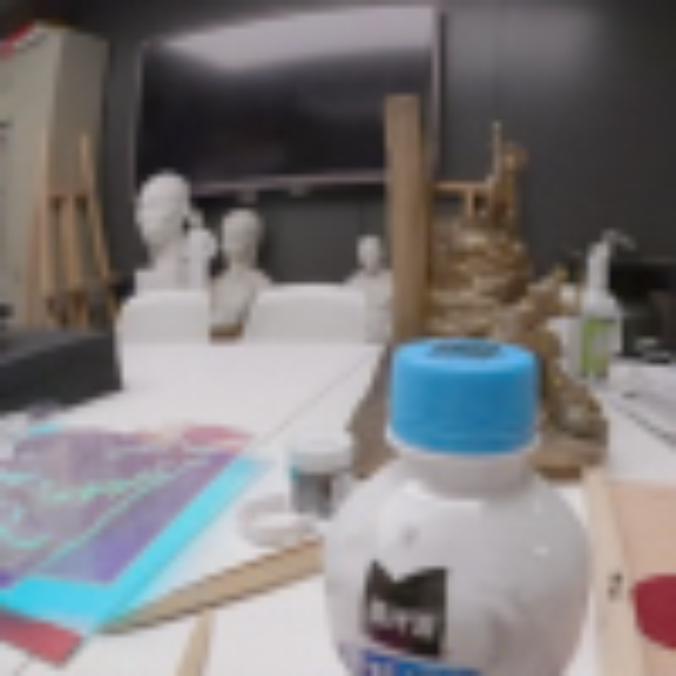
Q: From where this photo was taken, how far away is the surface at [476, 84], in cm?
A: 243.9 cm
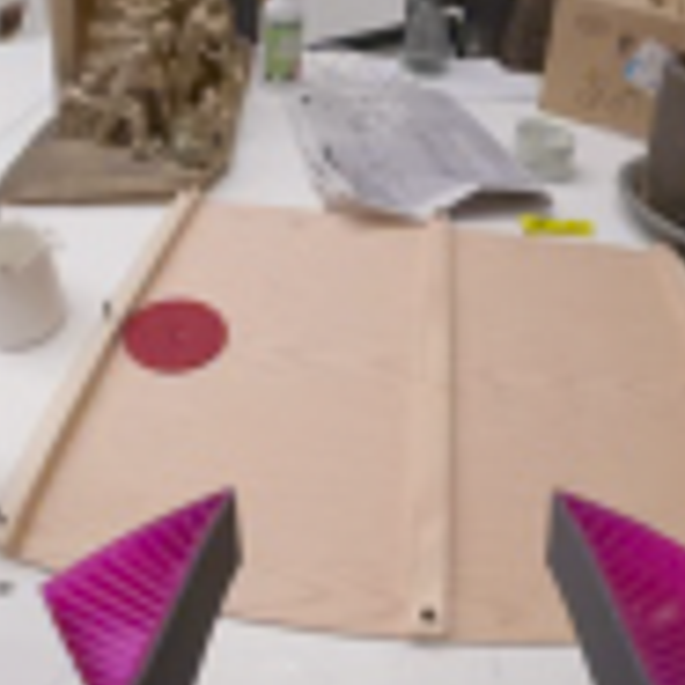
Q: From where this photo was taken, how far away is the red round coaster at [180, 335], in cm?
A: 54.1 cm
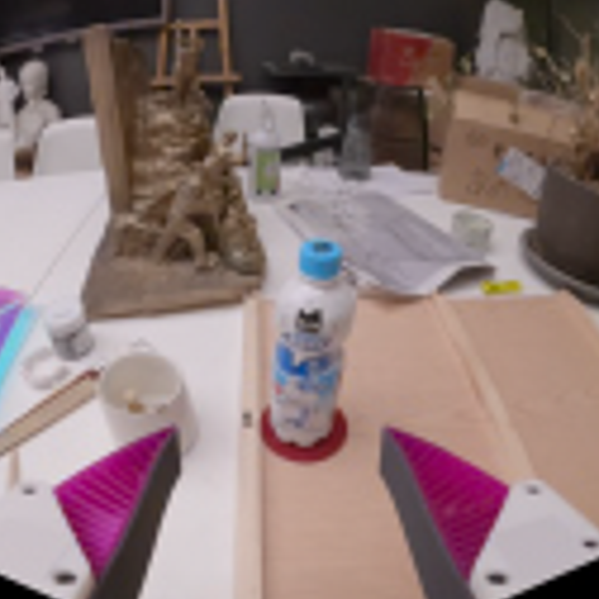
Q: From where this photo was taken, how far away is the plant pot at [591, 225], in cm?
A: 58.3 cm
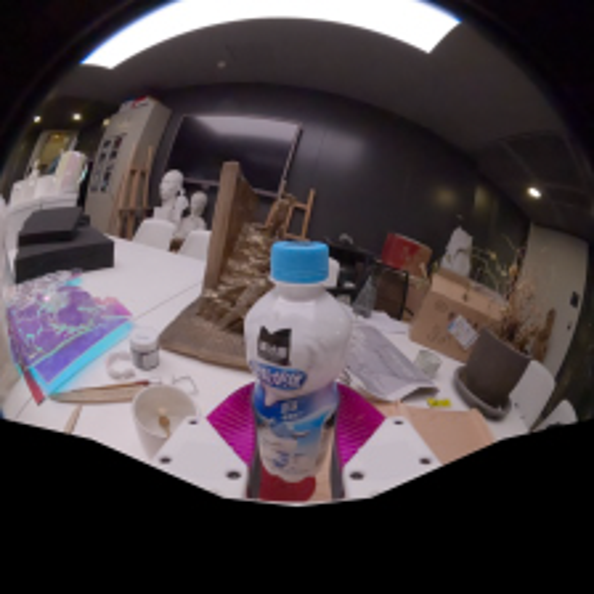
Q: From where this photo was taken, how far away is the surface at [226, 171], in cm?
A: 43.4 cm
